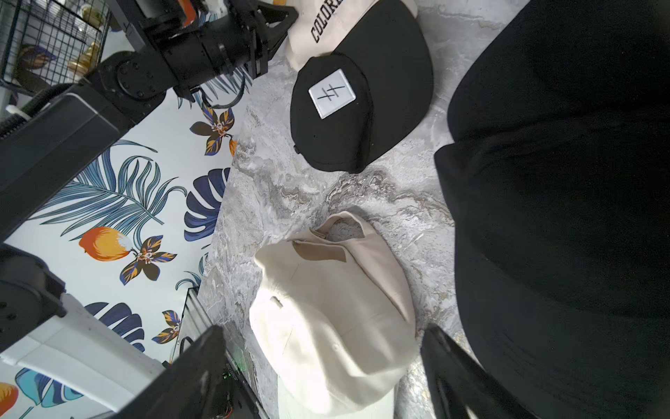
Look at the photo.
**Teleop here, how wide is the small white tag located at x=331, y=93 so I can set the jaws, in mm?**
It's about 51 mm across.

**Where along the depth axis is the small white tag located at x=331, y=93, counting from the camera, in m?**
That's 0.306 m.

